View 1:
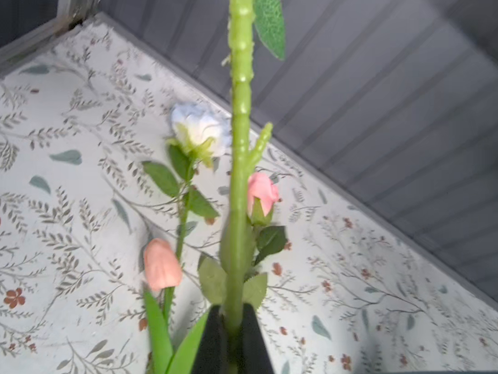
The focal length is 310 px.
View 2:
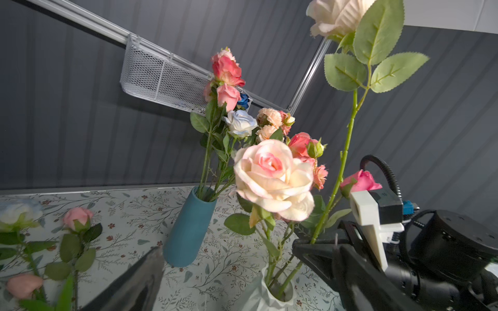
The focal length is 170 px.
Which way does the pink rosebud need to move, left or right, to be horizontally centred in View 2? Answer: right
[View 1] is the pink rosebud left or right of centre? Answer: left
